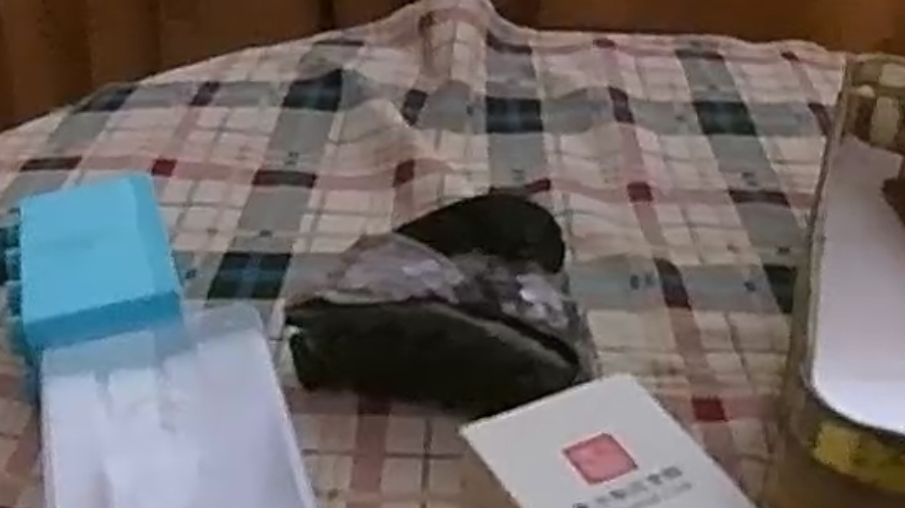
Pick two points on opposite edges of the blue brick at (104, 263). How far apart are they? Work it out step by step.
True size ~ 4.0 cm
Opposite edges: (16, 289), (170, 244)
Size in pixels = sqrt((170 - 16)**2 + (289 - 244)**2) = 160 px
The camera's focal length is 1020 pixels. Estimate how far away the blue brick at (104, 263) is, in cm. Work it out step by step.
Distance = focal length * true size / size in pixels = 1020 * 4.0 / 160 = 25.5 cm
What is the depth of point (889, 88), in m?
0.294
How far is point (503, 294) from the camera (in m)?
0.225
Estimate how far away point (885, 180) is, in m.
0.301
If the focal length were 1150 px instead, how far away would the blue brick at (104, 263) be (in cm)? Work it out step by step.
Distance = focal length * true size / size in pixels = 1150 * 4.0 / 160 = 28.8 cm
